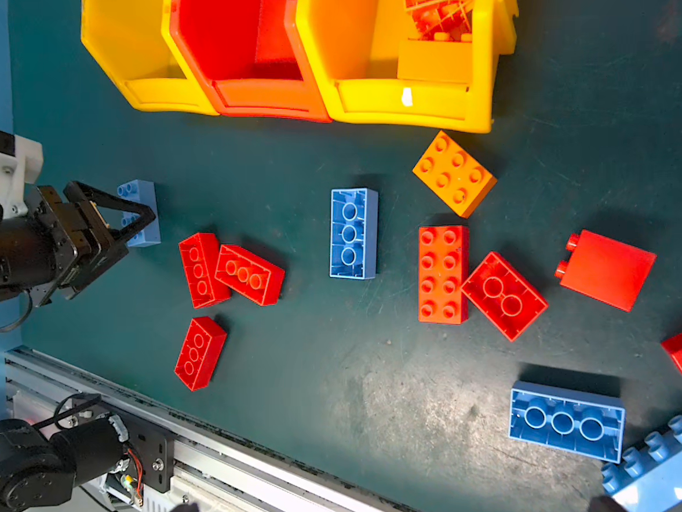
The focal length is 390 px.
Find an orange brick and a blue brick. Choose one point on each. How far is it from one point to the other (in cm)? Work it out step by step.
Orange brick: at (448, 169), depth ≈ 26.5 cm
Blue brick: at (568, 420), depth ≈ 24.4 cm
Gap across the image ≈ 16.9 cm
Depth gap = 26.5 - 24.4 = 2.1 cm
Distance = sqrt(gap across the image^2 + depth gap^2) = sqrt(16.9^2 + 2.1^2) = 17.0 cm
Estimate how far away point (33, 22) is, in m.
0.52
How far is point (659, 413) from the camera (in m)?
0.24
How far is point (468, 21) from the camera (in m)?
0.24
